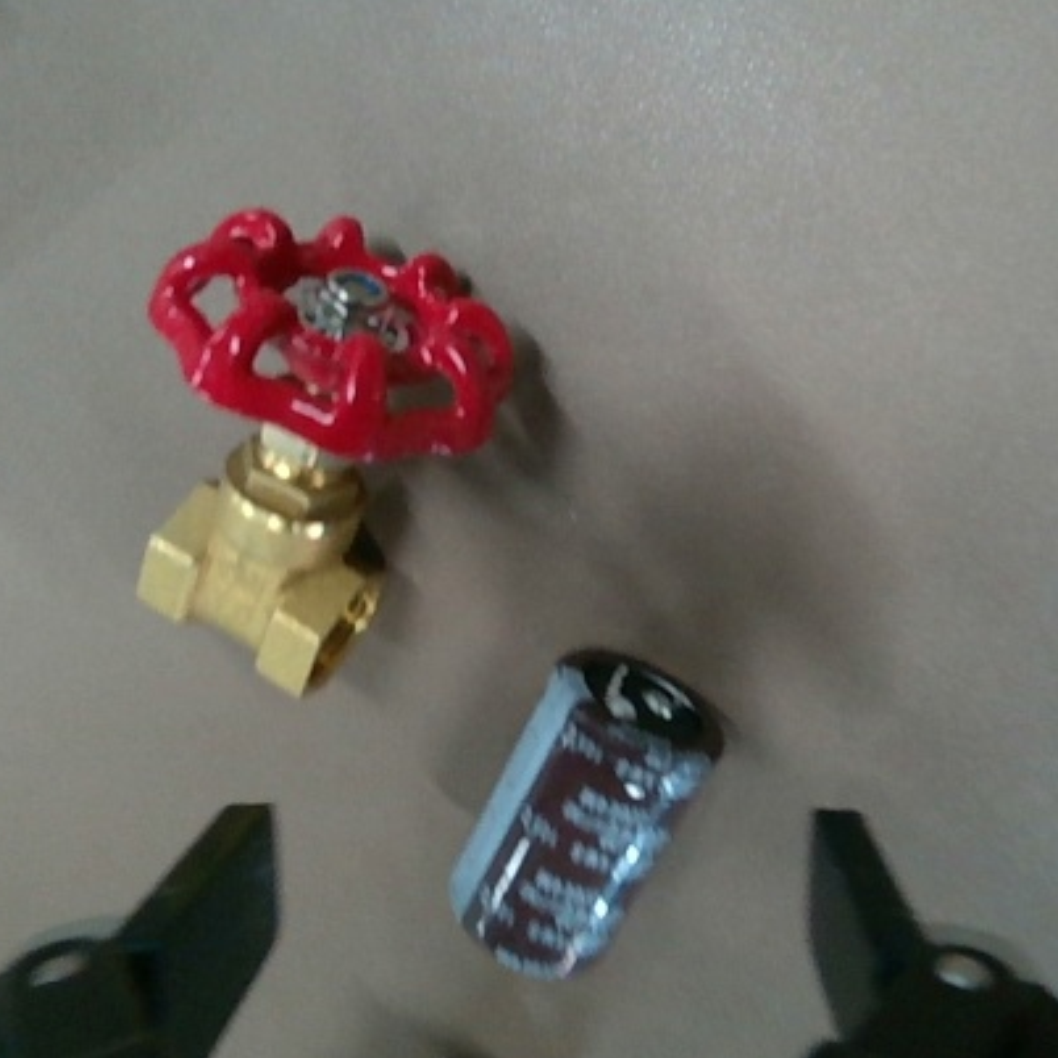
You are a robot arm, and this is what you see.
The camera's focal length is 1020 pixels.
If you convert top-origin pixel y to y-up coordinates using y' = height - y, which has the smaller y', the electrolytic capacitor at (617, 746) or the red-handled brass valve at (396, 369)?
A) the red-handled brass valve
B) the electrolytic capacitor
B)

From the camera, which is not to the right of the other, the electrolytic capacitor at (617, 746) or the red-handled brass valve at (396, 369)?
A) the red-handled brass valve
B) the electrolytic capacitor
A)

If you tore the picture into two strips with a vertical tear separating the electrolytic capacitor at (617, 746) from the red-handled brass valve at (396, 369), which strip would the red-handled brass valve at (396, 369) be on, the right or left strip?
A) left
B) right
A)

